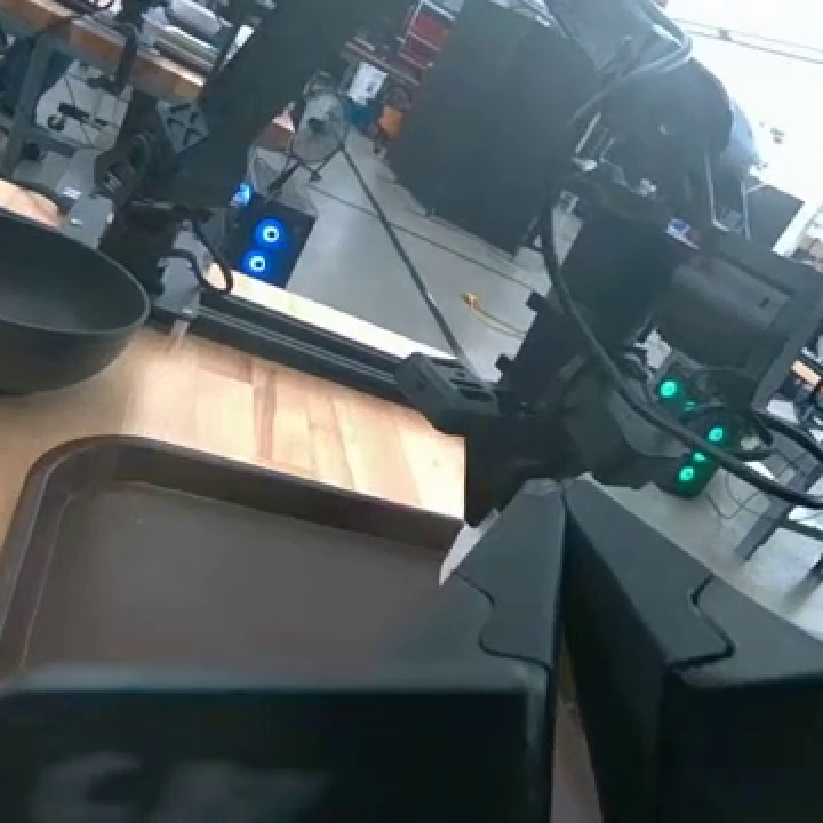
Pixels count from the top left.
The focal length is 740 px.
To center the tray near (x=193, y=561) on the tool axis, the gripper moves 7.1 inches to the left and 7.0 inches down.
The forward offset of the tray from the gripper's fingertips along the gripper's pointing direction is 10.8 inches.
